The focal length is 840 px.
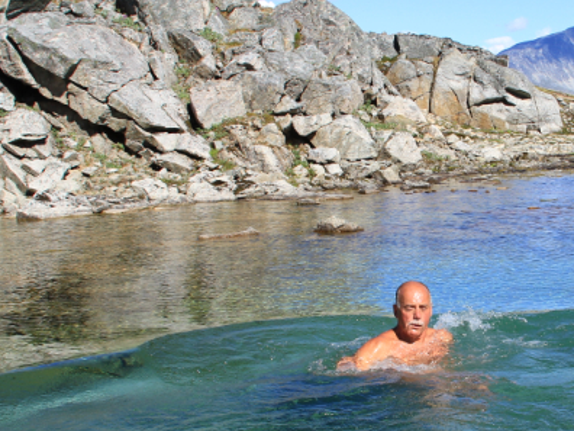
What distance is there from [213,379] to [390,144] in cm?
3681

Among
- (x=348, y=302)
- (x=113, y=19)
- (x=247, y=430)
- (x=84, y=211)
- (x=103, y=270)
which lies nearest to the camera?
(x=247, y=430)

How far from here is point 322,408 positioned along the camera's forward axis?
8.84 meters

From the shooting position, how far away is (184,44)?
48796 mm

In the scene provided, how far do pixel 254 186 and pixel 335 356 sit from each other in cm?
2684

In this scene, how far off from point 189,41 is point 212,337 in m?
38.6

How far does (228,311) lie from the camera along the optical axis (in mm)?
13926

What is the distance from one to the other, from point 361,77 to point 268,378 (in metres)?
46.7

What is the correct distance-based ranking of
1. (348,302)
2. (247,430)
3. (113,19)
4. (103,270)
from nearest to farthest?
(247,430)
(348,302)
(103,270)
(113,19)

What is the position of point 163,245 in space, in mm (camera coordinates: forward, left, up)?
(22956, 3147, -813)

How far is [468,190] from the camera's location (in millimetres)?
36416

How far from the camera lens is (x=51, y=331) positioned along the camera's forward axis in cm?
1340

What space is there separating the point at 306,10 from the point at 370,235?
37696 millimetres

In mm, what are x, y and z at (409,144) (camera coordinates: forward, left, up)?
(46924, -6894, 4003)

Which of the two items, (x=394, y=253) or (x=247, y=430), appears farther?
(x=394, y=253)

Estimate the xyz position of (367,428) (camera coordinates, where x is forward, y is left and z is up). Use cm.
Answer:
(816, -79, -209)

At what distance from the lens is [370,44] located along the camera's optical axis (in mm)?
62450

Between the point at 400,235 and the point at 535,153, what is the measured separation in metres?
38.5

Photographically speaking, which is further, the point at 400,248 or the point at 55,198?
the point at 55,198

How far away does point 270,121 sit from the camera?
44.8 m

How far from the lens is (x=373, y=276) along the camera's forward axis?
16.6m

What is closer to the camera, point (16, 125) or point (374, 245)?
point (374, 245)

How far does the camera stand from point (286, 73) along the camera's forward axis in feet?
154
